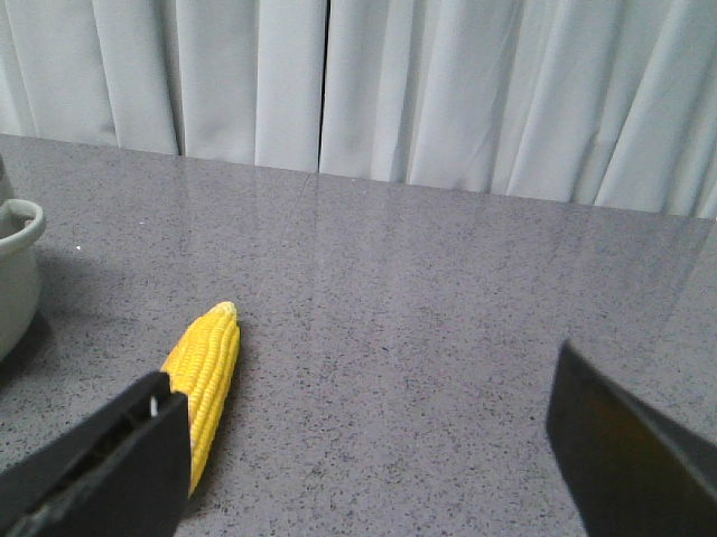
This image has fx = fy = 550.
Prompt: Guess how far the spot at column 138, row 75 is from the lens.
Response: Roughly 28.9 inches

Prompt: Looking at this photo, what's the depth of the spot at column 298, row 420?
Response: Roughly 15.6 inches

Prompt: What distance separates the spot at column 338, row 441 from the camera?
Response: Roughly 15.1 inches

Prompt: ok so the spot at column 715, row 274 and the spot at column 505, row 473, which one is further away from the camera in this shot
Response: The spot at column 715, row 274

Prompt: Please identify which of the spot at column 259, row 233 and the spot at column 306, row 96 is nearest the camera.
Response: The spot at column 259, row 233

